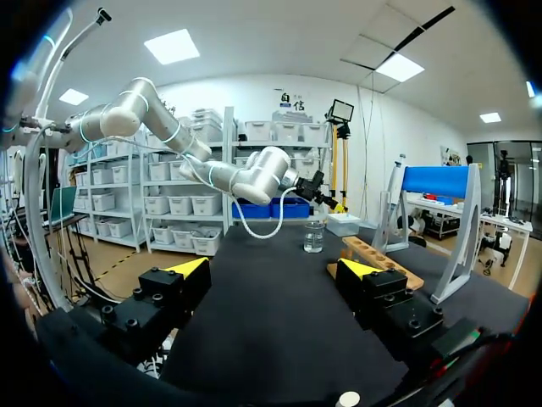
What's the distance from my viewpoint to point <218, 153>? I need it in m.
Approximately 2.24 meters.

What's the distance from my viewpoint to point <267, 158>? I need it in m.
Approximately 0.54 meters.

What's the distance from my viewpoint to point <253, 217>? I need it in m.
Approximately 1.93 meters.

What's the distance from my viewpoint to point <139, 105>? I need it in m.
Approximately 0.34 meters.

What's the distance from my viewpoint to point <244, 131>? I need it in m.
Approximately 2.37 meters.

